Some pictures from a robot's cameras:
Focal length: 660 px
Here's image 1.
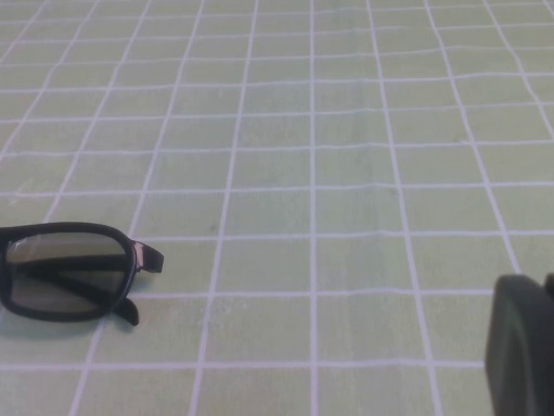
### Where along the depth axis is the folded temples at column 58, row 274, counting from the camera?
approx. 338 mm

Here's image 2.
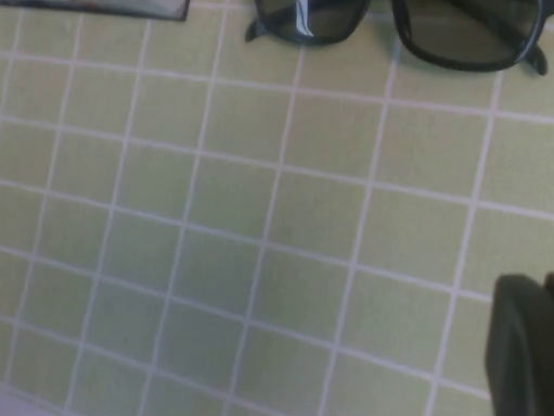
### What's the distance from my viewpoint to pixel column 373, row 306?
approx. 308 mm

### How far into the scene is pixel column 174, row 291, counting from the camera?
approx. 355 mm

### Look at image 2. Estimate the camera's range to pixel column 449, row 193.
approx. 299 mm

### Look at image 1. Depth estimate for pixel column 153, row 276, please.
approx. 345 mm

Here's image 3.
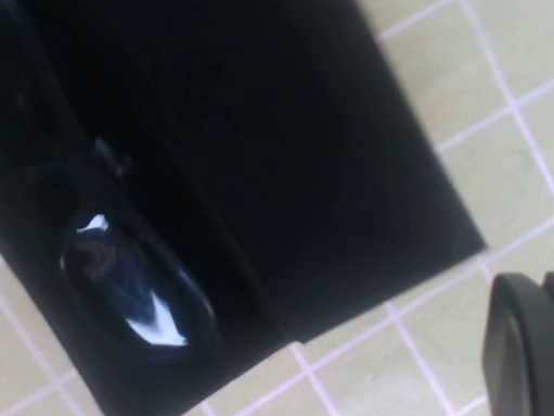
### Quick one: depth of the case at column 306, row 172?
approx. 193 mm

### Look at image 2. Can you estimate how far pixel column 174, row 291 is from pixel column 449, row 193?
approx. 154 mm

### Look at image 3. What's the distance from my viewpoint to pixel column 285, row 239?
approx. 197 mm

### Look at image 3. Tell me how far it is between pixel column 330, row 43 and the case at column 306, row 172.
approx. 37 mm

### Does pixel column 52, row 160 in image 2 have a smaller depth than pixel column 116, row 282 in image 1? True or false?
false

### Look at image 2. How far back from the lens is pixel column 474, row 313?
approx. 290 mm

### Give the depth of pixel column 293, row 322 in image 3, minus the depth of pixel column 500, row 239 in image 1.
-151 mm

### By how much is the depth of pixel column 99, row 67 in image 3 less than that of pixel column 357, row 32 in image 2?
140 mm

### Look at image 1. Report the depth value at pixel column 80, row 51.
approx. 570 mm

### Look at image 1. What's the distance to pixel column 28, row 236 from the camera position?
approx. 337 mm

